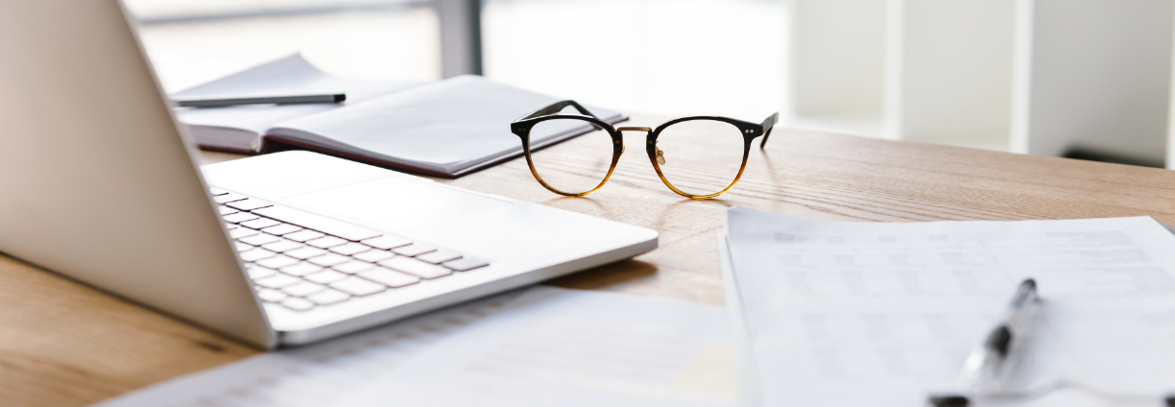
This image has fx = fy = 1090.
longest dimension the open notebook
About 28.7 cm
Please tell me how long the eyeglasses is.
About 14.2 cm
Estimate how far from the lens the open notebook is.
About 70.3 cm
